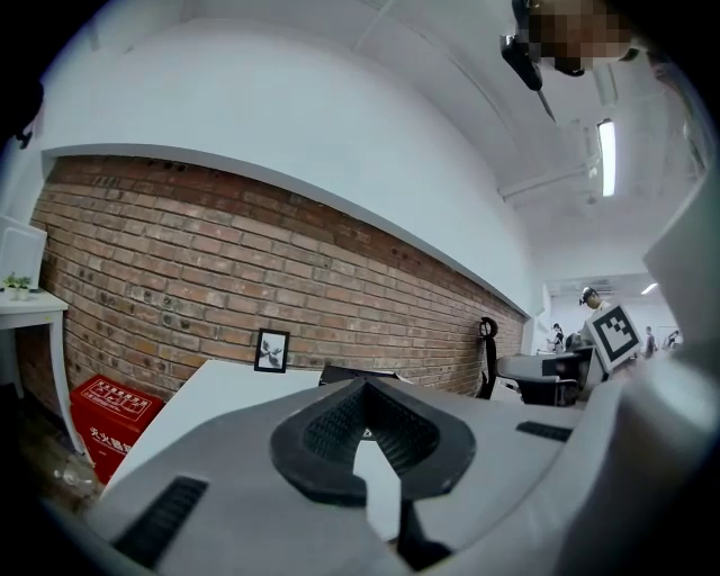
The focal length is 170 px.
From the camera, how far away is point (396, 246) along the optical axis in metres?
0.89

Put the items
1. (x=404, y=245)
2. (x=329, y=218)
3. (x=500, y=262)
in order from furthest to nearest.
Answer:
(x=500, y=262), (x=404, y=245), (x=329, y=218)

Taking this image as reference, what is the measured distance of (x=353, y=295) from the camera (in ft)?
2.46

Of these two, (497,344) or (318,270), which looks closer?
(318,270)

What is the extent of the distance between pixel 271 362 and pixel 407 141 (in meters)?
1.34

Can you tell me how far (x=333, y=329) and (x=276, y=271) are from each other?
1.067 ft

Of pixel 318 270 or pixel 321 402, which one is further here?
pixel 318 270

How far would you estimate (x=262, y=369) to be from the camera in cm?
50.7

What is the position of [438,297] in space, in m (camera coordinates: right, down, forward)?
(0.493, 0.053, 1.034)

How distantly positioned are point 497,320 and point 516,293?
1.642ft

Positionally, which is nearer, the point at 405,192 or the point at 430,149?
the point at 405,192

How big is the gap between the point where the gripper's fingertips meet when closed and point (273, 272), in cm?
60.3

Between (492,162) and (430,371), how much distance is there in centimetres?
256.0

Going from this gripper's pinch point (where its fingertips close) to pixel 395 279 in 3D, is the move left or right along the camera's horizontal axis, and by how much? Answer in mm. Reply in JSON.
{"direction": "right", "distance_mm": 169}

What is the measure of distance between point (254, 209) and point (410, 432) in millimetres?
766

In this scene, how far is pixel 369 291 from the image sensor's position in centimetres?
79.1

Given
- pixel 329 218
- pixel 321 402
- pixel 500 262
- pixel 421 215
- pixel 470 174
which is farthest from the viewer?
pixel 500 262

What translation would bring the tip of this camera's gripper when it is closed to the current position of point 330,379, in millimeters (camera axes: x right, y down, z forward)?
(-92, 190, 311)

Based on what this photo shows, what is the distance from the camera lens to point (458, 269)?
1.05m

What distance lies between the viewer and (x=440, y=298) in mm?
1047

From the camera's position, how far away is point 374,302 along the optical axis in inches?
31.46

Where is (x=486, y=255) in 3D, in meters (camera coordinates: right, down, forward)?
(1.019, -0.273, 1.188)

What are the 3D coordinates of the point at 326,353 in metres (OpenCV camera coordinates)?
(-0.144, 0.269, 0.672)

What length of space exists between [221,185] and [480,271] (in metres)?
1.59

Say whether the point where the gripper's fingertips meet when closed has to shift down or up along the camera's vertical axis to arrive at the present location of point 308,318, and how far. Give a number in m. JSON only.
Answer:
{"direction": "down", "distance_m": 0.064}

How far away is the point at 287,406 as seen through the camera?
6.9 centimetres

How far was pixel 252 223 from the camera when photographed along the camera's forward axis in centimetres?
56.1
